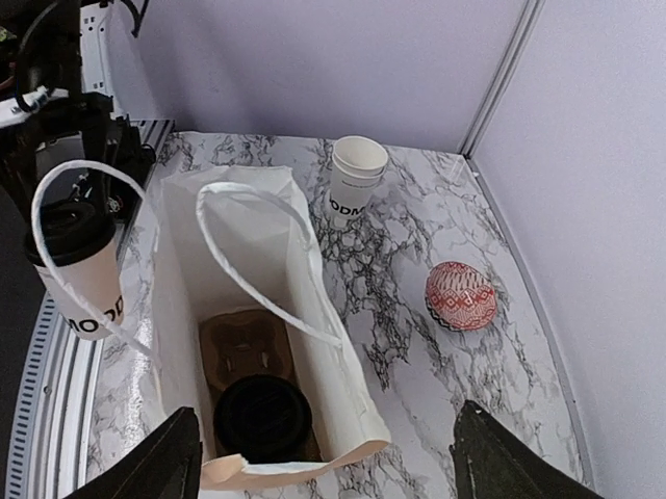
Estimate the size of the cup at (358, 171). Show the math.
True span ≈ 14.0 cm
Edges: (353, 218), (362, 137)
Span in pixels = √((362 − 353)² + (218 − 137)²) = 81 px
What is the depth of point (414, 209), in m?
0.68
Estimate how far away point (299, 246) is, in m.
0.30
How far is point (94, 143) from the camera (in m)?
0.23
